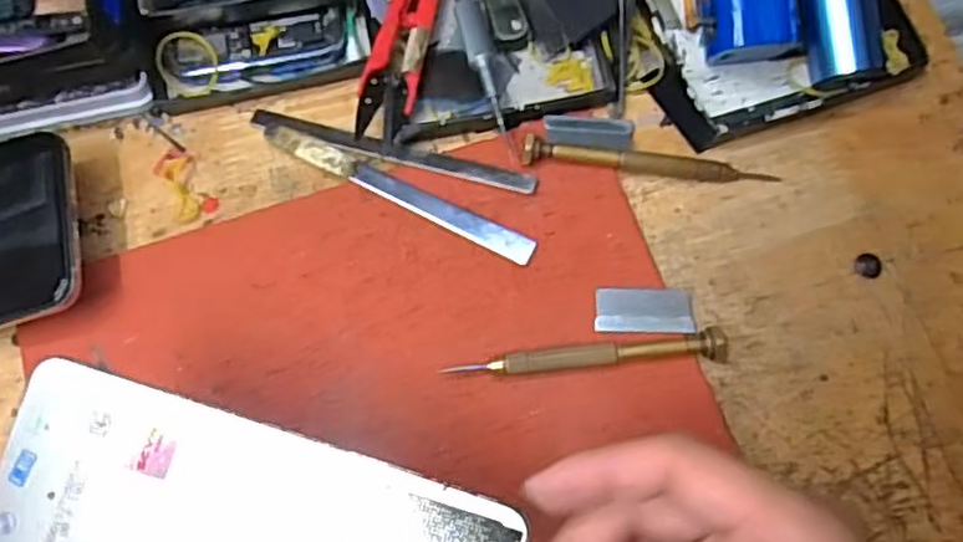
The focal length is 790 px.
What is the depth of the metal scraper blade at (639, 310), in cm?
32.0
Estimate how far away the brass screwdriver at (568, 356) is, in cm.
31.2
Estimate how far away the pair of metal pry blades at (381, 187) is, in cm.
33.6
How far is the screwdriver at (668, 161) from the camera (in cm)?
33.5
